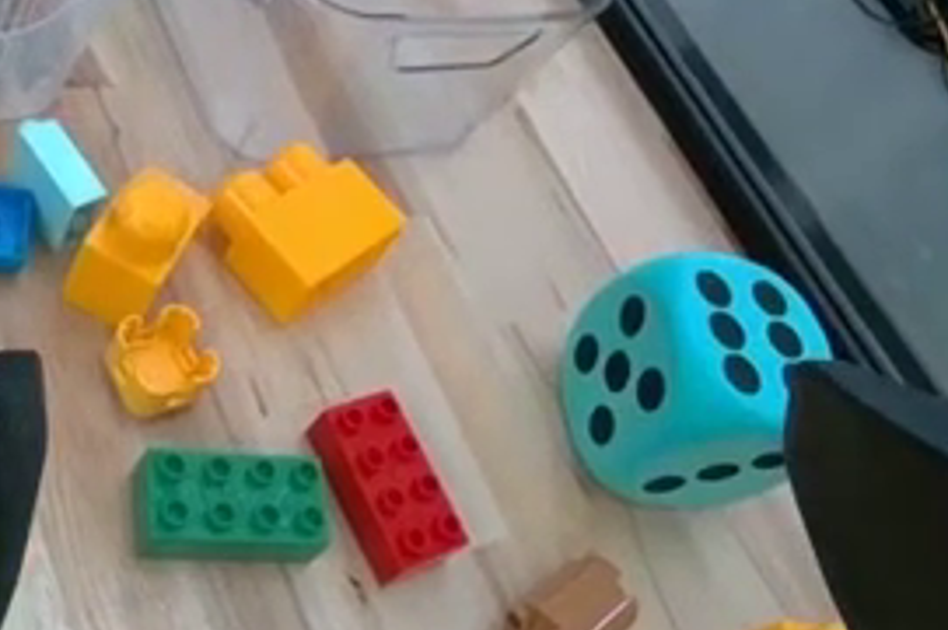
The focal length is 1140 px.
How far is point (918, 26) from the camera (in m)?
3.041
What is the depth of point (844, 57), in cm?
280.7
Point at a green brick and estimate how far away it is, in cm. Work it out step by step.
Location: (225, 502)
Edges: (138, 504), (323, 504)
Size in the image = 323 − 138 = 185 px
True size ≈ 6.5 cm
Distance from the camera = focal length × true size ÷ size in the image = 1140 × 6.5 ÷ 185 = 40.1 cm
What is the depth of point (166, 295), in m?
0.448
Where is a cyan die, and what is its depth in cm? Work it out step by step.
Location: (683, 341)
Edges: (638, 503), (729, 257)
Size in the image = √((729 − 638)² + (503 − 257)²) = 262 px
True size ≈ 10.7 cm
Distance from the camera = focal length × true size ÷ size in the image = 1140 × 10.7 ÷ 262 = 46.6 cm
